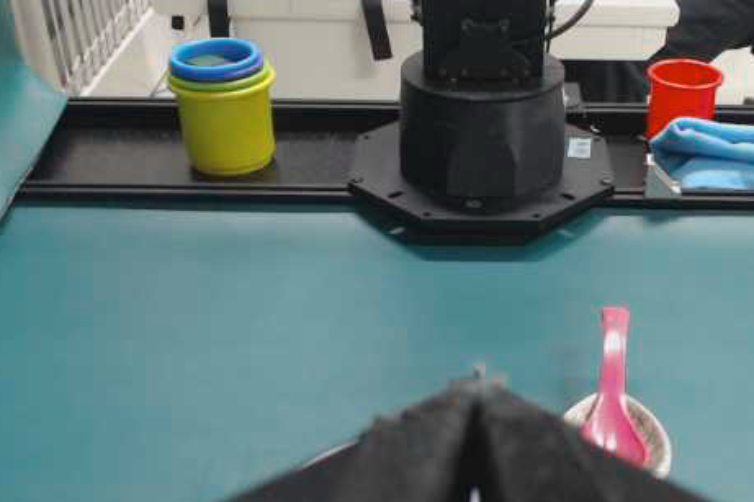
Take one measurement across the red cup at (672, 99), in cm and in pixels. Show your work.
Actual size ≈ 5.9 cm
Opposite edges: (646, 99), (715, 99)
Size in pixels = 715 - 646 = 69 px
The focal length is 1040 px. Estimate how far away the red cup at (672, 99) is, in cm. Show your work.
Distance from the camera = focal length · actual size / size in pixels = 1040 · 5.9 / 69 = 88.9 cm
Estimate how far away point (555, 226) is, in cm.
78.4
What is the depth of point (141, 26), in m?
1.345
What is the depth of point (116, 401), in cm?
60.5
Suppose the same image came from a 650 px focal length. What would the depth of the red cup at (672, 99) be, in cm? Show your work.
Distance from the camera = focal length · actual size / size in pixels = 650 · 5.9 / 69 = 55.6 cm
